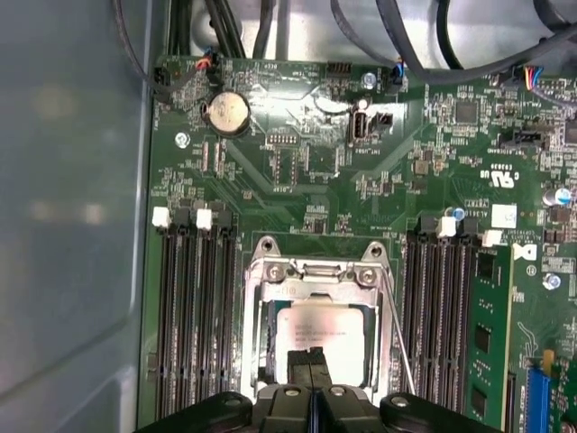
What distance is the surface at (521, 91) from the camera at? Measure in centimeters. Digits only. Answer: 18.5
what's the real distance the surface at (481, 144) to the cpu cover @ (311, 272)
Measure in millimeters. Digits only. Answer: 111
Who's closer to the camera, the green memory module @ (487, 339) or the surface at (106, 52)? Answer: surface at (106, 52)
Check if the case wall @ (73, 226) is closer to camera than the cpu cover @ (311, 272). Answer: yes
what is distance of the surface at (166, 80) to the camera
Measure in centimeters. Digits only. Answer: 17.6
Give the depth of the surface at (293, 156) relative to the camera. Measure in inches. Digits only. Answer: 7.3
